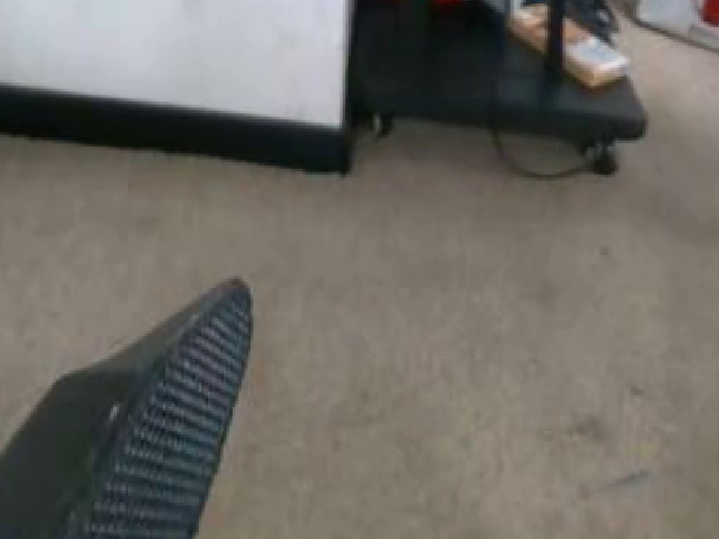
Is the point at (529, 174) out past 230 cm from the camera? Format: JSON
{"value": false}
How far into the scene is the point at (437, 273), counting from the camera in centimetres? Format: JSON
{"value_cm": 82.1}
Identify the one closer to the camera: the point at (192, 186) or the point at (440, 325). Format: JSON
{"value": "point at (440, 325)"}
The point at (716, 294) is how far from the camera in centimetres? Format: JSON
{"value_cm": 83.6}
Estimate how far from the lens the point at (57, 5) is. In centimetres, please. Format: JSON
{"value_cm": 86.2}
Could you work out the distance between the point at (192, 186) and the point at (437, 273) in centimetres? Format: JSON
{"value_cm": 30.5}
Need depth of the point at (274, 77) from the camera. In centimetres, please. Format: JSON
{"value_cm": 89.1}
